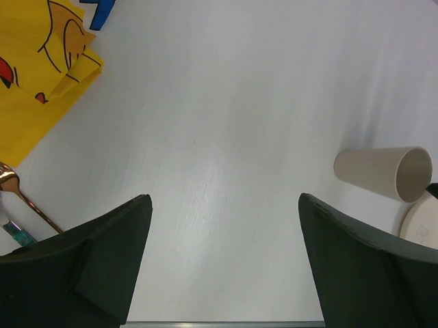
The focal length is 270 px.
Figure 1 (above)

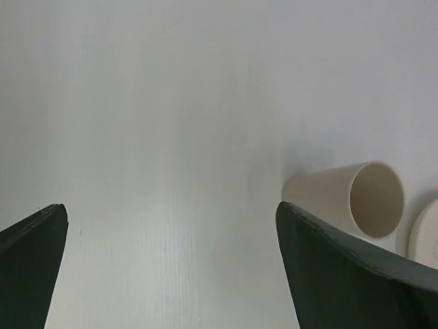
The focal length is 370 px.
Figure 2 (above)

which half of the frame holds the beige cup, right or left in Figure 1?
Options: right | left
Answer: right
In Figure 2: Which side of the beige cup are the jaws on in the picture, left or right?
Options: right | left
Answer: left
